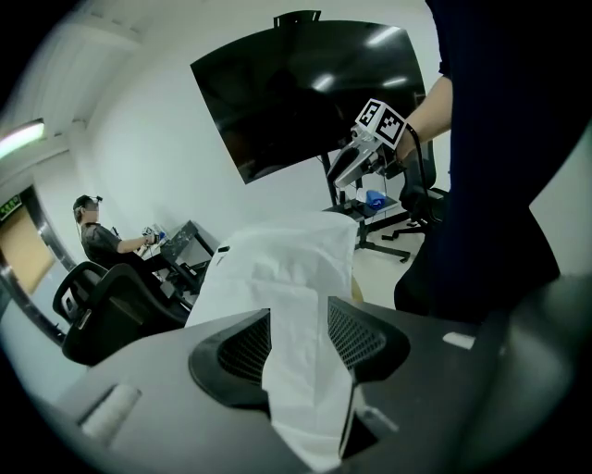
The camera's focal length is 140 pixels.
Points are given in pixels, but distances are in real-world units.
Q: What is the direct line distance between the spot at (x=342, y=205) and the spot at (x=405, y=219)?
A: 113.5 cm.
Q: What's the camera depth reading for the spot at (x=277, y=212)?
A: 127.7 cm.
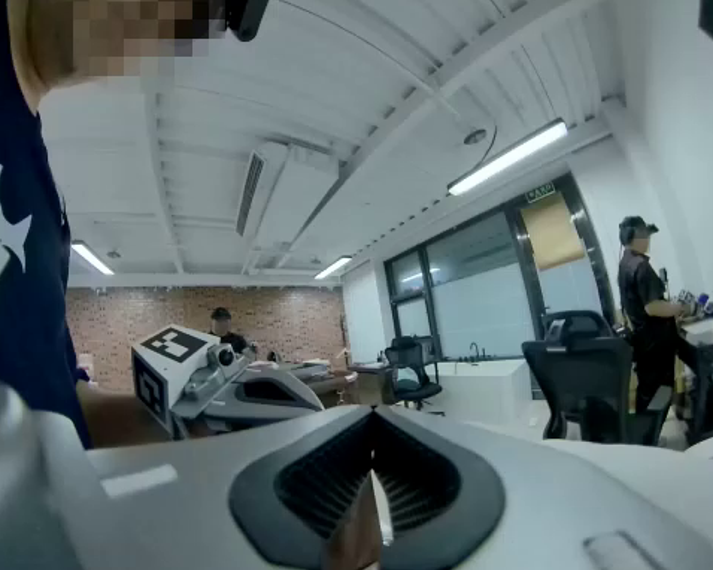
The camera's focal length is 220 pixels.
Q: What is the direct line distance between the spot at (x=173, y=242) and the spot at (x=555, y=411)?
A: 411.4 cm.
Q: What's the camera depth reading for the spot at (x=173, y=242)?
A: 263.7 cm.
